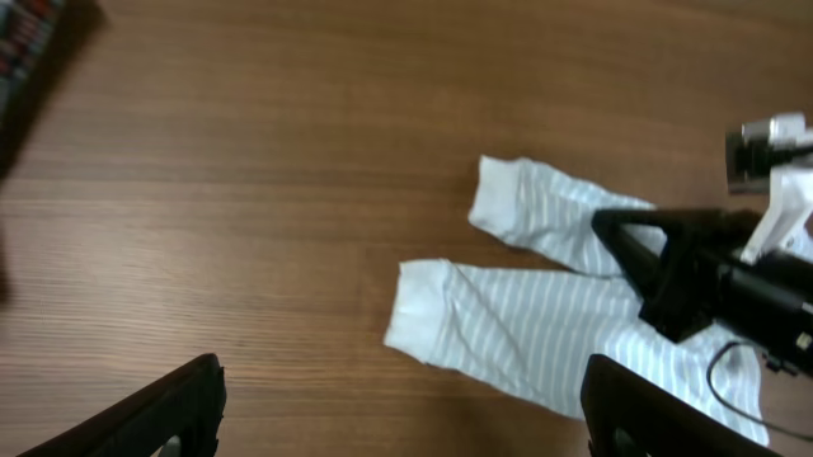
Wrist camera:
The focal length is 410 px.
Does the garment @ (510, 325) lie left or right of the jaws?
right

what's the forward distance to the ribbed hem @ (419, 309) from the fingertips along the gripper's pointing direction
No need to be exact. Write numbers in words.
sixteen centimetres

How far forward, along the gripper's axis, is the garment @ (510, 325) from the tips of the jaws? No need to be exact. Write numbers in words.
seventeen centimetres

